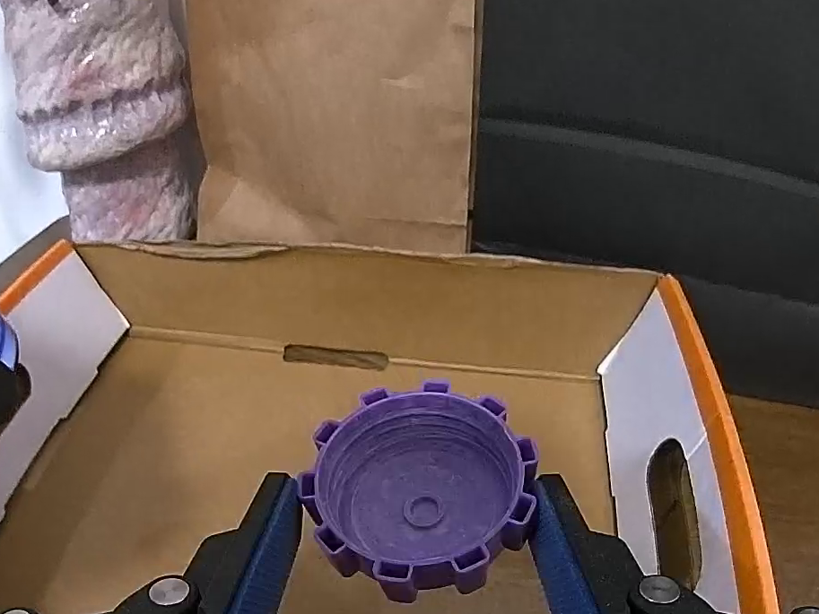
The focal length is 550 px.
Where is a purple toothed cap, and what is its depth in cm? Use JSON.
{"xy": [420, 486], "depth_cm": 12.3}
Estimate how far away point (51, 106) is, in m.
0.268
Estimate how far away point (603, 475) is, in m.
0.230
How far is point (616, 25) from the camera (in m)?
0.190
